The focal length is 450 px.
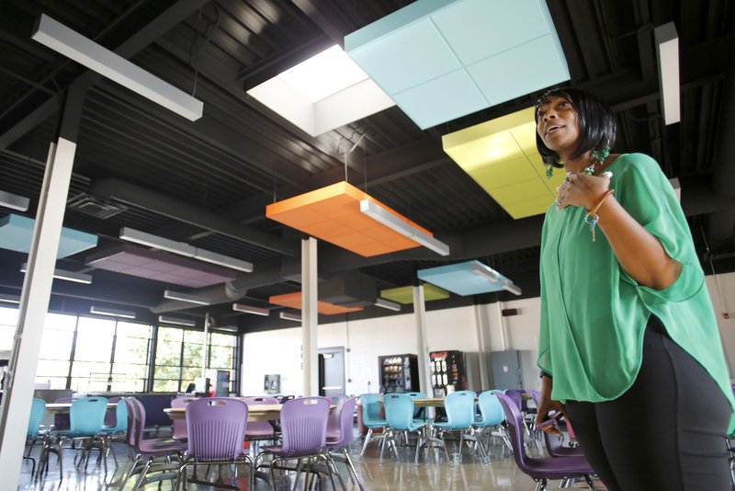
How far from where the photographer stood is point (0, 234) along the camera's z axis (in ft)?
23.6

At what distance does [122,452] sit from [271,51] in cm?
777

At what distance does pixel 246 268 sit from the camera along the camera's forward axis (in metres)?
9.48

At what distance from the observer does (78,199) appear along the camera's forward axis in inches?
288

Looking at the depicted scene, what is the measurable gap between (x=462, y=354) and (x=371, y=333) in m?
3.58

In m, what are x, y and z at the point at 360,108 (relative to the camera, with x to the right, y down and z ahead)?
(-0.08, -1.58, 5.18)

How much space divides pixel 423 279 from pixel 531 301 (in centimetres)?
407

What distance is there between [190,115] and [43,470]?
200 inches

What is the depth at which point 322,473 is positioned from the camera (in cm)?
518

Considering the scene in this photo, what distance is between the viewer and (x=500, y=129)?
5043 mm

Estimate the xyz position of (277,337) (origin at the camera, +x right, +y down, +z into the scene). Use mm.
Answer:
(-3563, 3636, 17641)

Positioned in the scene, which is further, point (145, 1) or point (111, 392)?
point (111, 392)

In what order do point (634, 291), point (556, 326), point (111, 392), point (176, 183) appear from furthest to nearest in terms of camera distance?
point (111, 392) > point (176, 183) > point (556, 326) > point (634, 291)

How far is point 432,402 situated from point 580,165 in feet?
22.3

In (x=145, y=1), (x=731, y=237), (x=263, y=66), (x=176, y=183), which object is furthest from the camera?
(x=731, y=237)

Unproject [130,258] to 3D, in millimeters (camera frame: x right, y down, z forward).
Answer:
(-4837, 271, 9125)

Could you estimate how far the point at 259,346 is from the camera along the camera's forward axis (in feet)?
59.2

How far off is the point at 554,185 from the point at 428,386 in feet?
22.7

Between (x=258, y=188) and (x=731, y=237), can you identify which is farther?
(x=731, y=237)

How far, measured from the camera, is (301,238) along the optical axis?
950 cm

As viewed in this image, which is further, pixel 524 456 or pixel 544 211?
pixel 544 211

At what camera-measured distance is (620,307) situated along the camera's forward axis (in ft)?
2.13

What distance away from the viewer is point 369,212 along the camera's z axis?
19.6 ft
